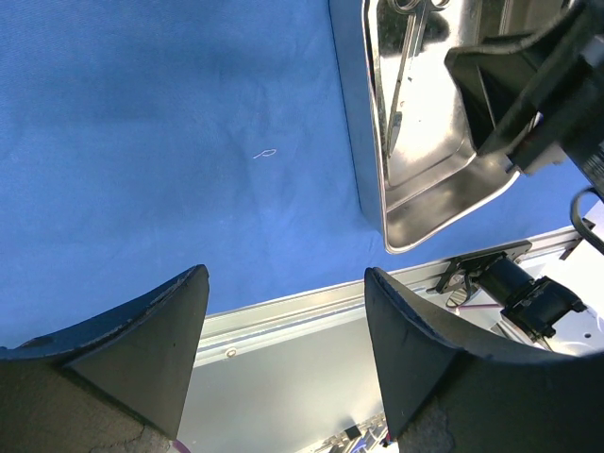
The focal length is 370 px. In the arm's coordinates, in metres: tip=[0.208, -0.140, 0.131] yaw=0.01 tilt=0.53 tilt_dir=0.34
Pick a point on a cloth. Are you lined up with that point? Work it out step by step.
Cloth: pixel (143, 108)
Where the gripper would land: (203, 148)
Gap right in the picture: about -0.027 m
Gap up in the picture: about 0.032 m
Picture right, in the arm's axes = (cos(yaw), sin(yaw)) = (cos(0.01), sin(0.01)) = (1.000, 0.010)
Picture up, in the arm's axes = (-sin(yaw), cos(yaw)) = (-0.010, 1.000)
Move = gap right * picture right + gap up * picture up = -0.027 * (1.000, 0.010) + 0.032 * (-0.010, 1.000) = (-0.027, 0.032) m
Goal = tip + move = (0.208, -0.140) + (-0.027, 0.032) = (0.181, -0.108) m
Distance to move = sqrt((-0.027)^2 + 0.032^2) = 0.042 m
Lined up (within 0.02 m)? 0.042 >= 0.02, so no
